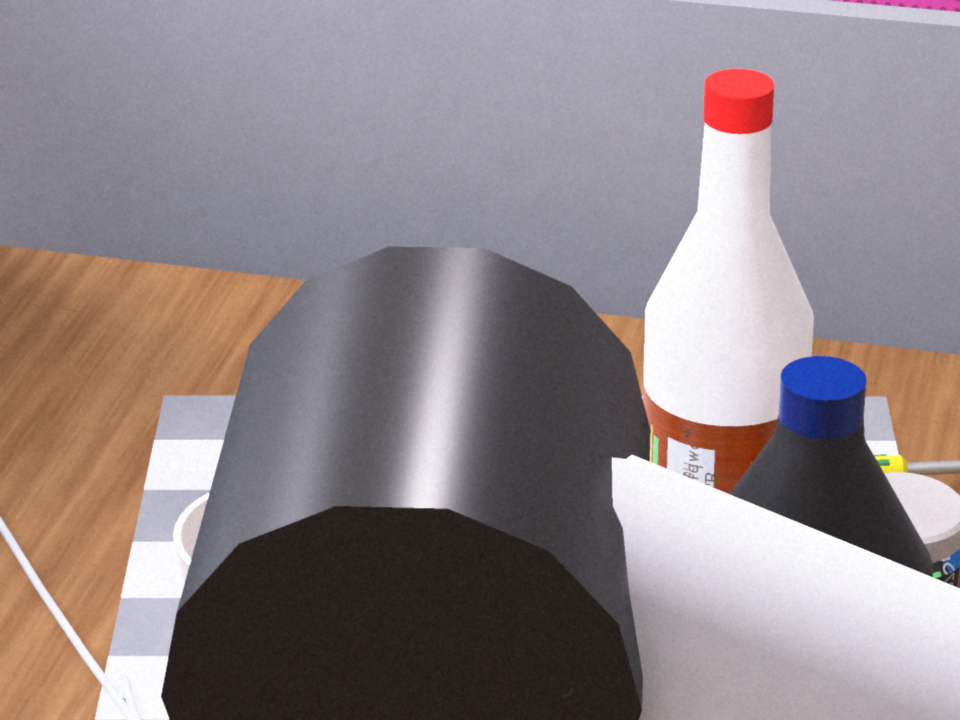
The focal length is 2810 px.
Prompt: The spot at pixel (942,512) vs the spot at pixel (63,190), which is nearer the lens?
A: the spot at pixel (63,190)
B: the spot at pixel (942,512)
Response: B: the spot at pixel (942,512)

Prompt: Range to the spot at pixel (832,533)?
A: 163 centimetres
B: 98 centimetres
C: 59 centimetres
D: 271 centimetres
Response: B: 98 centimetres

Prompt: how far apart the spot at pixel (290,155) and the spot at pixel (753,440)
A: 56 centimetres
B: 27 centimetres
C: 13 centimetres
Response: A: 56 centimetres

